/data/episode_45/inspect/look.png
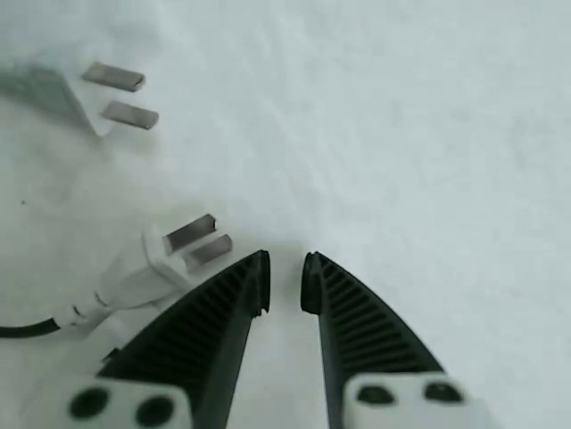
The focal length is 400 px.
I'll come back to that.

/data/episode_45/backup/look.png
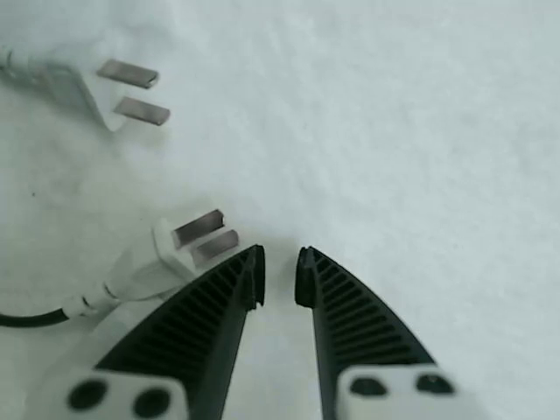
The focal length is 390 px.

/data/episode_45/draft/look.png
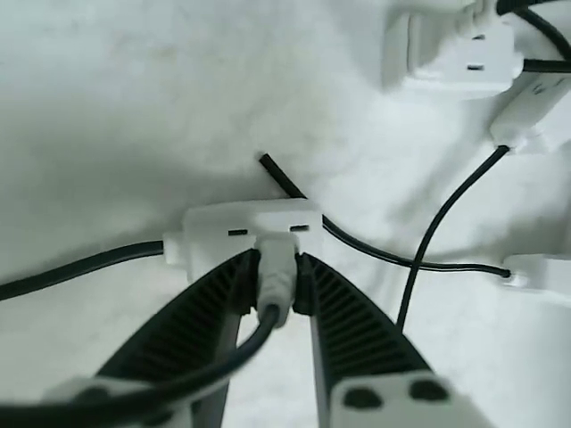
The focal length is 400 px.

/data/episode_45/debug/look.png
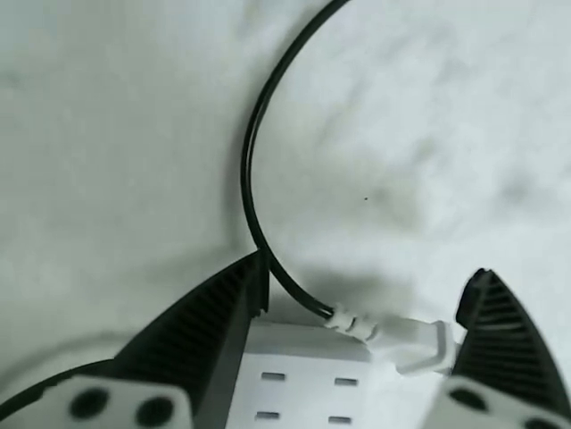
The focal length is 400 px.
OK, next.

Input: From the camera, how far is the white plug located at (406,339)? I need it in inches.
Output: 5.1
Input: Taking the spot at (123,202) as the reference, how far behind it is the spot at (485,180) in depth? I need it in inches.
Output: 0.8
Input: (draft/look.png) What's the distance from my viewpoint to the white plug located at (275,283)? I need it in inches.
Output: 4.8
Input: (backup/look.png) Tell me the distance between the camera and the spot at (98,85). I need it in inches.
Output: 4.6
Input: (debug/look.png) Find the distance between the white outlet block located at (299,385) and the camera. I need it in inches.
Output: 4.8
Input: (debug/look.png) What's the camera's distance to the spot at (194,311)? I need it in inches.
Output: 4.0
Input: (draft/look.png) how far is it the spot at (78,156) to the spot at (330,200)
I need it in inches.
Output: 3.8
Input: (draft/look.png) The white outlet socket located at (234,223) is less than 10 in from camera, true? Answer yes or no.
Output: Yes
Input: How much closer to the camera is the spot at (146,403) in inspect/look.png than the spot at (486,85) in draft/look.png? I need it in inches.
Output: 4.1
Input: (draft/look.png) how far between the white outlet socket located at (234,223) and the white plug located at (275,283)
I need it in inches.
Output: 1.6
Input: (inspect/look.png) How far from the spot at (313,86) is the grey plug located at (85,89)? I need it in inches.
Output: 2.8
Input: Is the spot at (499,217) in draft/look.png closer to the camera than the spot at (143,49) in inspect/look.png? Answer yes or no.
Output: No
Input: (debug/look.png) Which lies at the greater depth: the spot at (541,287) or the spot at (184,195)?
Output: spot at (541,287)
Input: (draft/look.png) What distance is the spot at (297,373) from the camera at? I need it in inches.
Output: 6.7
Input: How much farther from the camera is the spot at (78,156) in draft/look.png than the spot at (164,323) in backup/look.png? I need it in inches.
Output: 1.8
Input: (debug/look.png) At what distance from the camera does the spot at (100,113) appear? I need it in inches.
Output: 4.7
